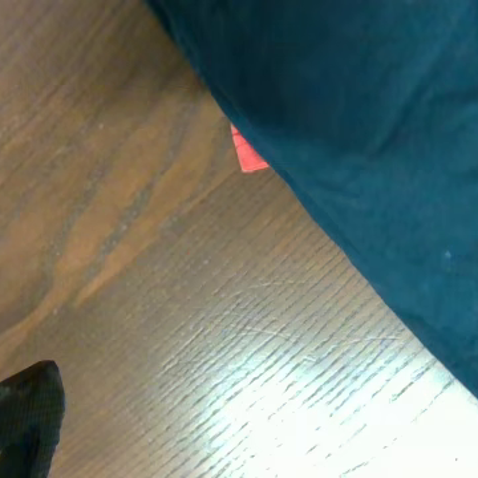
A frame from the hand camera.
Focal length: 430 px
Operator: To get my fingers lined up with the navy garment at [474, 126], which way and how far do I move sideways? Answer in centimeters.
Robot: 9.5 centimeters right
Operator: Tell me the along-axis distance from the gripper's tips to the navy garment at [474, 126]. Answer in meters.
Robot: 0.134 meters
